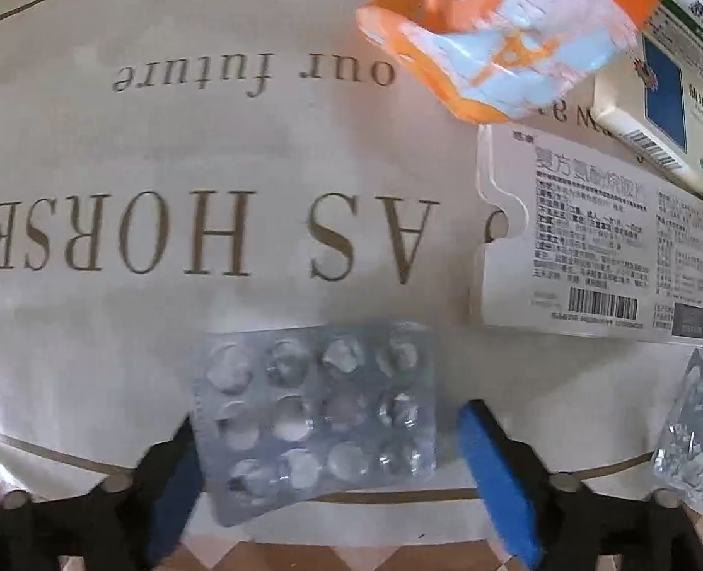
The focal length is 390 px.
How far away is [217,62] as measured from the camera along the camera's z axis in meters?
0.11

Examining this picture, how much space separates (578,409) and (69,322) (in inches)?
6.75

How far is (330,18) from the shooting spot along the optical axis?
11.0 cm

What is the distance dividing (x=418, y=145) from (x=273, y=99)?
0.158 feet

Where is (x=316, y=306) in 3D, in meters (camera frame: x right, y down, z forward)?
(-0.010, 0.006, 0.108)

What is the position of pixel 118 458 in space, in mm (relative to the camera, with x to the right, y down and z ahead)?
(-75, 55, 98)

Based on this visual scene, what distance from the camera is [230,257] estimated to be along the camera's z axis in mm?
107

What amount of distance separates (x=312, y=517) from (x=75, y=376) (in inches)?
3.53

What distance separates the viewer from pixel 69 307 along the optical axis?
0.334ft

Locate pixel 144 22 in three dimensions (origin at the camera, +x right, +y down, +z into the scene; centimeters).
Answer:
(-7.6, -10.1, 10.4)

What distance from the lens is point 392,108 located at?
0.377 feet

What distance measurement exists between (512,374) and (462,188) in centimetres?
5.9

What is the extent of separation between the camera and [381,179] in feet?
0.37

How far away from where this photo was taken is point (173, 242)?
105 millimetres

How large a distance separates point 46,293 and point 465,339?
138mm

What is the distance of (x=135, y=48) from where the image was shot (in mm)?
105

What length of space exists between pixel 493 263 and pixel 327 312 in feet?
0.16

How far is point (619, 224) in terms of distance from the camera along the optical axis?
0.376 ft
